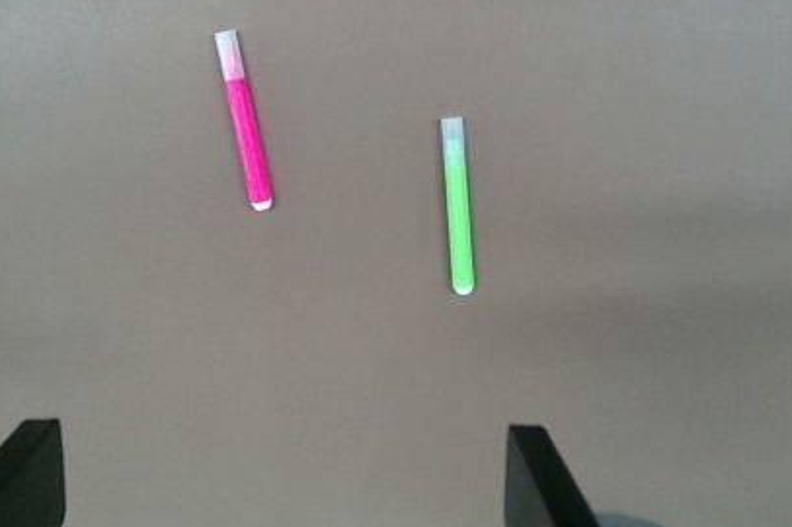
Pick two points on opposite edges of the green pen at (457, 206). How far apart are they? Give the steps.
True size: about 13.2 cm
Opposite edges: (451, 117), (464, 292)
Size in pixels = sqrt((464 - 451)^2 + (292 - 117)^2) = 175 px
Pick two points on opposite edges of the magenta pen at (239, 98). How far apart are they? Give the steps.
True size: about 13.5 cm
Opposite edges: (225, 31), (264, 210)
Size in pixels = sqrt((264 - 225)^2 + (210 - 31)^2) = 183 px
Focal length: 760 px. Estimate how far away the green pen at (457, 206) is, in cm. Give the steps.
Depth = focal length * true size / size in pixels = 760 * 13.2 / 175 = 57.3 cm
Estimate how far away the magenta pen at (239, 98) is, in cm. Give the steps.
Depth = focal length * true size / size in pixels = 760 * 13.5 / 183 = 56.1 cm
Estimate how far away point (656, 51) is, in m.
0.546
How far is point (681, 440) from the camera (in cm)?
58.5
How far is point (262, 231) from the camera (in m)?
0.573
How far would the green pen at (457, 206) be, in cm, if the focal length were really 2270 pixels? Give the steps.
Depth = focal length * true size / size in pixels = 2270 * 13.2 / 175 = 171.2 cm
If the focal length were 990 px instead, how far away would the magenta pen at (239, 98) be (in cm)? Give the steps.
Depth = focal length * true size / size in pixels = 990 * 13.5 / 183 = 73.0 cm
